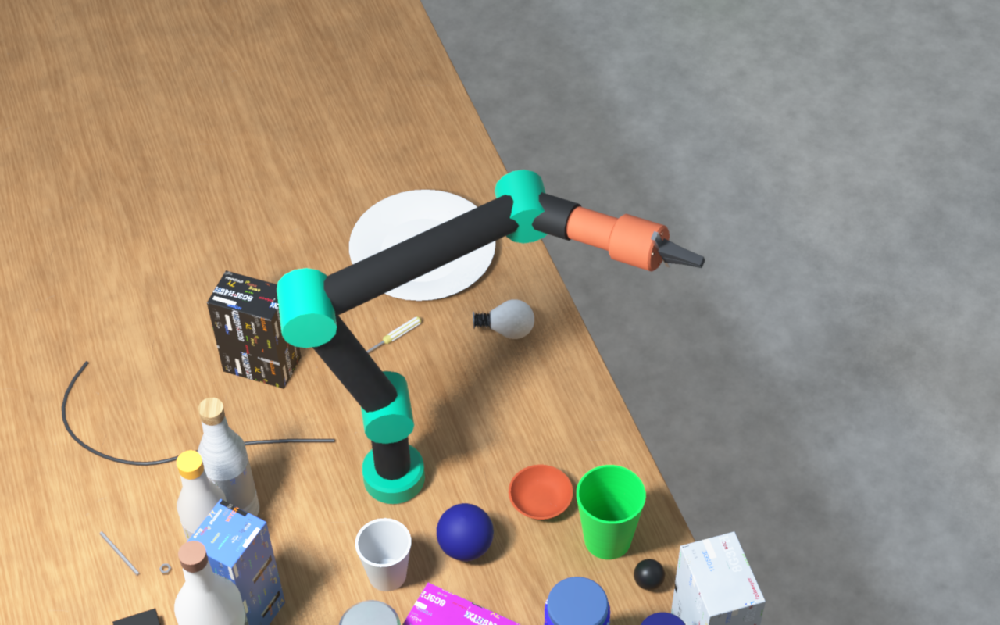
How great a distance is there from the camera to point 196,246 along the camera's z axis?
2479mm

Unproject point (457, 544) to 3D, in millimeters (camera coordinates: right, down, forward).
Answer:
(-54, 292, 2088)

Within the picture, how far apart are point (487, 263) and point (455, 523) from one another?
477 mm

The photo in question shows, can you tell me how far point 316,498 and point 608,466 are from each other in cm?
39.8

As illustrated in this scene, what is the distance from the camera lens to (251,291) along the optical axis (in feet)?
7.29

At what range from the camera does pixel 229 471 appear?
207.0cm

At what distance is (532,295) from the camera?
7.911ft

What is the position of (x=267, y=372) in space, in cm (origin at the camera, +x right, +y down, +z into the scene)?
(-32.1, 8.3, 229.2)

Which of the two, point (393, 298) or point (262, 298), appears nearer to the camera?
point (262, 298)

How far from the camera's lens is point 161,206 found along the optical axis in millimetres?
2530

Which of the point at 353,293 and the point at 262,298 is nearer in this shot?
the point at 353,293

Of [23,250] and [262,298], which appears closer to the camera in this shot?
[262,298]

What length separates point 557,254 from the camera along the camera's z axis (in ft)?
11.92

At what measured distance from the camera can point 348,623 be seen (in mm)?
1961

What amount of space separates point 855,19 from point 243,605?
2645 millimetres

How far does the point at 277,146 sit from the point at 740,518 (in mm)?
1206

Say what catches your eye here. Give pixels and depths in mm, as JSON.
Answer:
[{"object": "ball", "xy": [465, 532], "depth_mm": 2085}, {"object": "box", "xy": [243, 558], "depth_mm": 1933}]

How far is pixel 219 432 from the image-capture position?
2029 millimetres
